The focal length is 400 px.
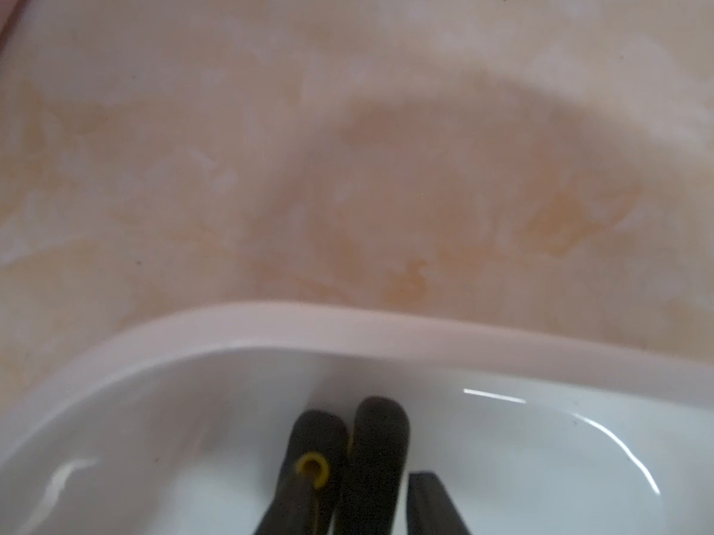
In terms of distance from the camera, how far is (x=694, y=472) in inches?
4.53

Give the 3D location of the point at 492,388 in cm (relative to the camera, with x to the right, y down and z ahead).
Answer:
(4.0, 3.3, 11.7)

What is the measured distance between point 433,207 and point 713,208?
86 millimetres

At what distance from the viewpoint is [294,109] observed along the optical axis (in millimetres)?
122

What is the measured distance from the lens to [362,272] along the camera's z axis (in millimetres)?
119

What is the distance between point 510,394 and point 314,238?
0.235ft

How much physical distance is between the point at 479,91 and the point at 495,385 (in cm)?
8.3

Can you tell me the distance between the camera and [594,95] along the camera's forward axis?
0.406 feet

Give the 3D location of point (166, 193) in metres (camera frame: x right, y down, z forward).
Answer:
(-0.057, -0.021, 0.120)

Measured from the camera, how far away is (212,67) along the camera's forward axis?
0.122m

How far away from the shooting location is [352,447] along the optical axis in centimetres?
10.0

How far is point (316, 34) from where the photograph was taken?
0.406 feet

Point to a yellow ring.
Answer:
[314,465]

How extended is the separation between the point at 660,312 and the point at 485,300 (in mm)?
52

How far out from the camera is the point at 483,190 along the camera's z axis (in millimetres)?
121
